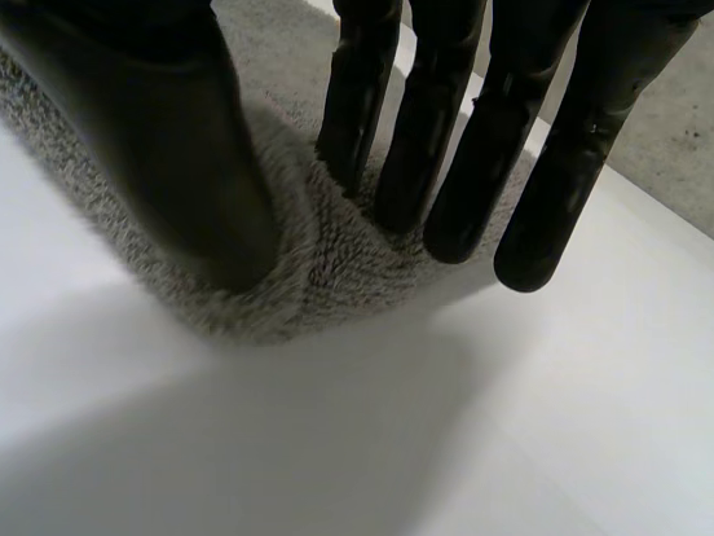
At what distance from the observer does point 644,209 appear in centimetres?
52.5

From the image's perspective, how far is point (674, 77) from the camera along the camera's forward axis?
551 millimetres

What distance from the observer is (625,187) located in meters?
0.562

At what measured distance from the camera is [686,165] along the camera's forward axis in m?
0.559

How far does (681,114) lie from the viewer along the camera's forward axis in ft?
1.817

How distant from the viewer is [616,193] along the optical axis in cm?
52.3

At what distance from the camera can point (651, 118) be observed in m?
0.572

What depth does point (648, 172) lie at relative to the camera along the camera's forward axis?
0.584m
